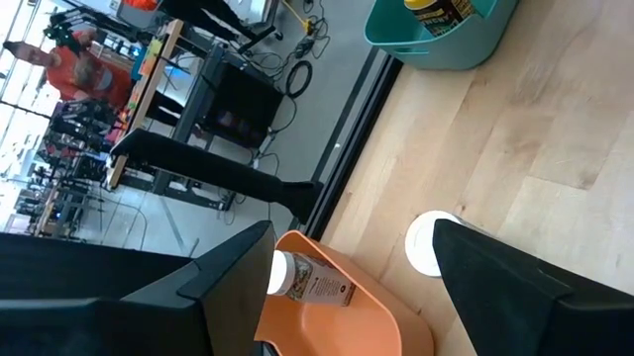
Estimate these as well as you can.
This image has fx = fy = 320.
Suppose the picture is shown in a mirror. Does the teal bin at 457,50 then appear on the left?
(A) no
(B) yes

(B)

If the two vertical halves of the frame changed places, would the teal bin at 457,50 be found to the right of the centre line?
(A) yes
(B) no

(B)

